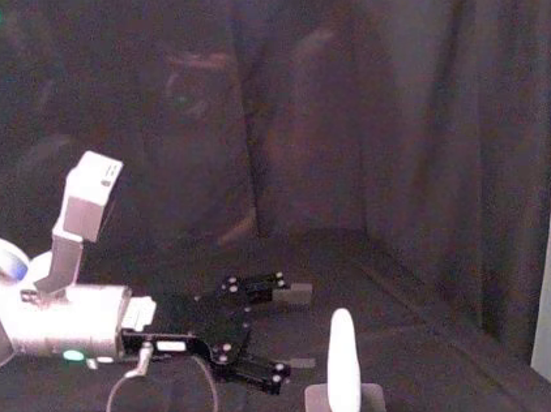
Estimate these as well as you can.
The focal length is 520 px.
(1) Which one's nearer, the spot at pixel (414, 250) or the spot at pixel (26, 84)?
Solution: spot at pixel (26, 84)
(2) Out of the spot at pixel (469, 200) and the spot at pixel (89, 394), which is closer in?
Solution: spot at pixel (89, 394)
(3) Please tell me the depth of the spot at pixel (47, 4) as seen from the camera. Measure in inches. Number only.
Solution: 28.8
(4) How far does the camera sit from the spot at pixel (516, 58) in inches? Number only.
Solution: 30.4
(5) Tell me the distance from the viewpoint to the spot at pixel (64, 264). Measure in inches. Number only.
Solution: 14.2
